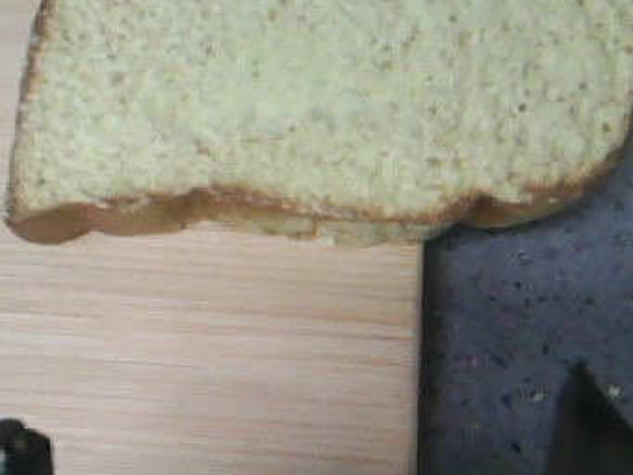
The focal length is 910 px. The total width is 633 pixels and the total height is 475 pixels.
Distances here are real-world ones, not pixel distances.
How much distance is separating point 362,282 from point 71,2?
94 millimetres

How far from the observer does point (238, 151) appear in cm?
19.9

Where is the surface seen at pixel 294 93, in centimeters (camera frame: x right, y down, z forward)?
(-0.5, -3.2, 20.2)

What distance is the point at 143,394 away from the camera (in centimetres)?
20.4

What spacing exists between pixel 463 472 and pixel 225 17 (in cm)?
11.8

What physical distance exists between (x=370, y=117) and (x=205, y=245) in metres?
0.049

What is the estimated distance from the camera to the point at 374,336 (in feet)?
0.674

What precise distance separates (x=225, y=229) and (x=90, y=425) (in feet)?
0.177

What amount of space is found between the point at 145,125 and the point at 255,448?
0.075 meters

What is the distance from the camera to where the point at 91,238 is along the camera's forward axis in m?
0.215

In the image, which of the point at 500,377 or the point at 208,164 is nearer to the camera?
the point at 208,164

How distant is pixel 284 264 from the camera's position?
211 millimetres

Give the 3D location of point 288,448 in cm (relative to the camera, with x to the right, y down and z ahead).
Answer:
(-0.6, 4.6, 20.0)

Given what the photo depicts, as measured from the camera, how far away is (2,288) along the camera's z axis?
0.694 ft

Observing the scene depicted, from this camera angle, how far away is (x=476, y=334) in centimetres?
22.1

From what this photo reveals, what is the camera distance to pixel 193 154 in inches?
7.85

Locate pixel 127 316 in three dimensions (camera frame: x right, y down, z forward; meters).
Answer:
(-0.044, 0.018, 0.209)

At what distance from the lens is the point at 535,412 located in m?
0.216

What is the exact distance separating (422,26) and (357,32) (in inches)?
0.57
